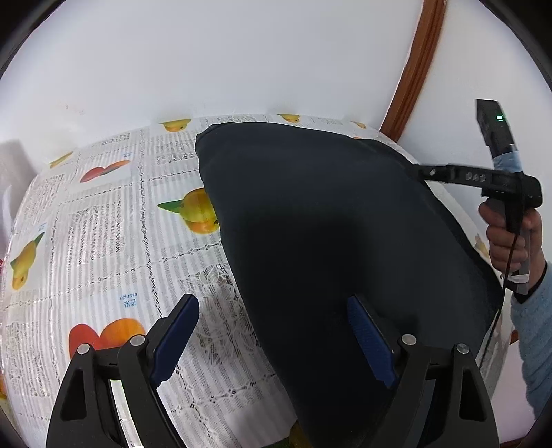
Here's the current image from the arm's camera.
(1) Find the depth of the spot at pixel [158, 228]. (Unit: centimetres) A rough figure will do. Say it as you would aloud.
Solution: nineteen centimetres
(2) i need the depth for the spot at pixel [270, 75]
(Unit: centimetres) A rough figure will do. Say it as you would aloud.
Solution: thirty-five centimetres
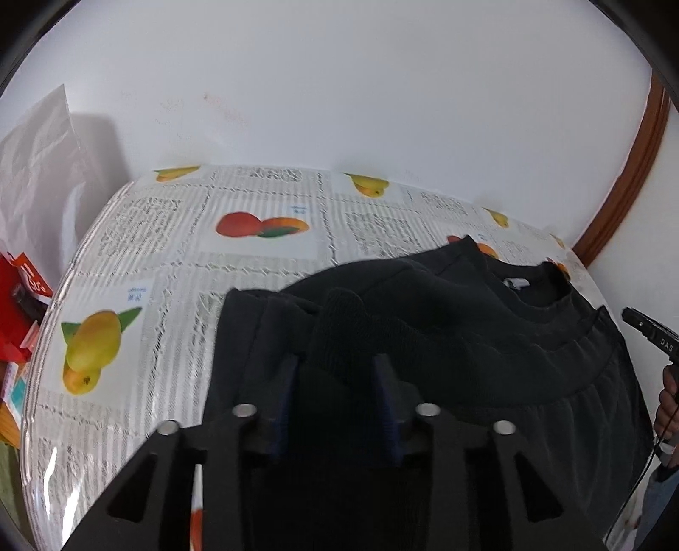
(3) Find the depth of the spot at pixel [255, 335]. (Unit: centimetres) A rough figure will do. Say it as you would aloud.
Solution: twelve centimetres
(4) i need the depth for the spot at pixel [210, 273]
(Unit: centimetres) A rough figure will do. Say it as you would aloud.
Solution: seventeen centimetres
